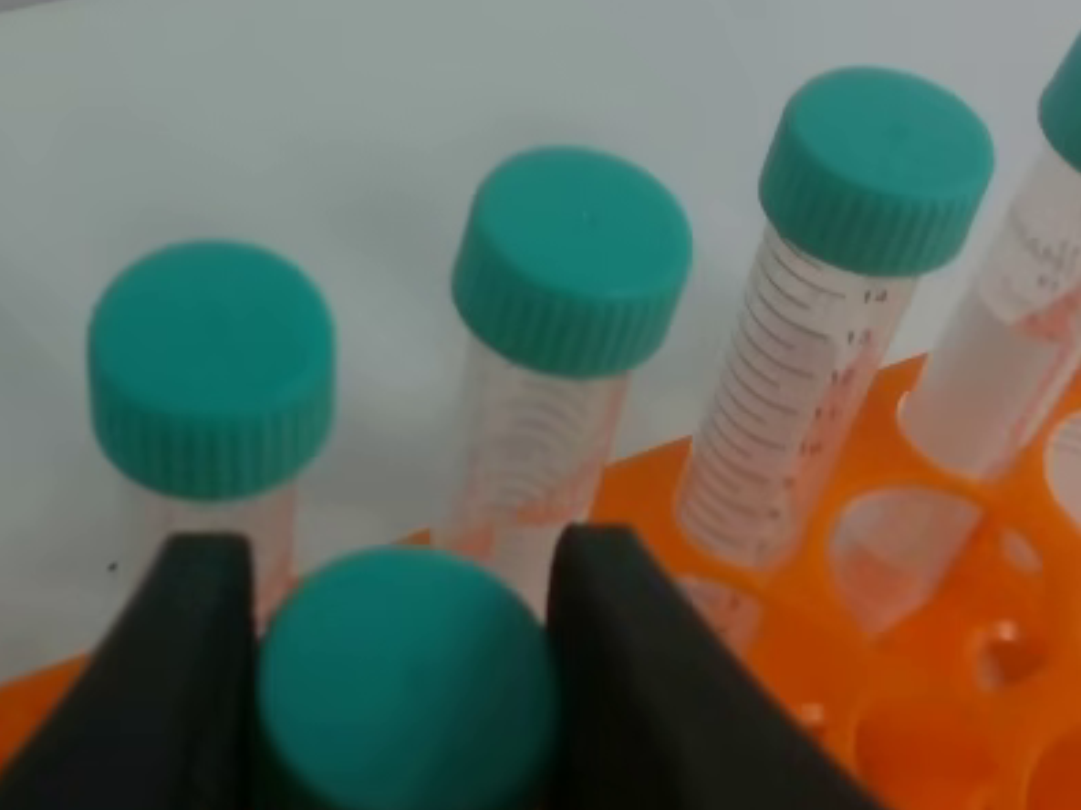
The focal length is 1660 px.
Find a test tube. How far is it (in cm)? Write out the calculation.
Location: (403, 704)
Opposite edges: (258, 721), (554, 721)
Span in the image = 554 - 258 = 296 px
Actual span: about 1.8 cm
Depth = focal length * actual span / span in the image = 1660 * 1.8 / 296 = 10.1 cm
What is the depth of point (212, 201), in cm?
35.2
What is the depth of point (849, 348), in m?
0.189
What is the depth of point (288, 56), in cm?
39.0
